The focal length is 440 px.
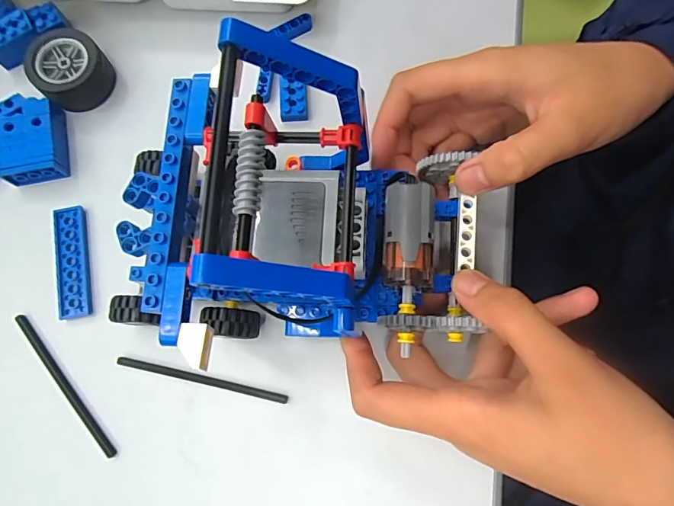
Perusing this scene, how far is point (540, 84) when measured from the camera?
0.658 feet

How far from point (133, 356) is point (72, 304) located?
45 millimetres

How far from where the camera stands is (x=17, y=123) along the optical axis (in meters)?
0.256

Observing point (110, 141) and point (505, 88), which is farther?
point (110, 141)

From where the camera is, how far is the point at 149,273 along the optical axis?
16.4 cm

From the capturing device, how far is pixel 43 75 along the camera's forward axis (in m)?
0.259

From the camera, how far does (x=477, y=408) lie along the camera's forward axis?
175 millimetres

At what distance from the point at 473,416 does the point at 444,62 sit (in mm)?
160

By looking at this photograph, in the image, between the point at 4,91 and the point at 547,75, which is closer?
the point at 547,75

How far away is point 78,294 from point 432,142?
0.705 ft

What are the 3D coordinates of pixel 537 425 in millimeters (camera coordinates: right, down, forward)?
(74, 64, 165)

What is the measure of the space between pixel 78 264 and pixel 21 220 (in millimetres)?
49

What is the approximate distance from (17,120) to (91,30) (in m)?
0.079

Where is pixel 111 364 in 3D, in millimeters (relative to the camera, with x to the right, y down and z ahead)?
(-120, 59, 237)

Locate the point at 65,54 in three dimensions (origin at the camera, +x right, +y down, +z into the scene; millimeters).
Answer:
(-162, -118, 265)

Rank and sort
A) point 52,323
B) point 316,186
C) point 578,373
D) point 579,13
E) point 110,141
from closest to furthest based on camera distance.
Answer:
point 578,373
point 316,186
point 52,323
point 110,141
point 579,13

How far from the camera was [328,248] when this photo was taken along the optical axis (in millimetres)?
192

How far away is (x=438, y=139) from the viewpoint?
9.90 inches

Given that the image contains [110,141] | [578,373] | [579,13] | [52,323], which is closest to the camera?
[578,373]

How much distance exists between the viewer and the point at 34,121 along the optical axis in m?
0.256

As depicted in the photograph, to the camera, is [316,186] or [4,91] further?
[4,91]

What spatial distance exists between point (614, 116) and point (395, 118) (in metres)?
0.097

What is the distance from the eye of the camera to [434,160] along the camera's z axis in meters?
0.217
